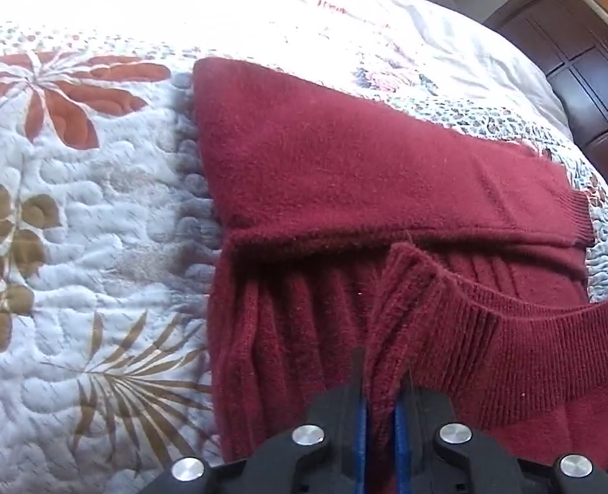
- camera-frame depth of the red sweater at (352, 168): 27.9 centimetres
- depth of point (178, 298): 21.9 centimetres
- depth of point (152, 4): 69.7 centimetres
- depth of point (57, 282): 18.5 centimetres
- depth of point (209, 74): 27.9 centimetres
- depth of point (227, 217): 23.2 centimetres
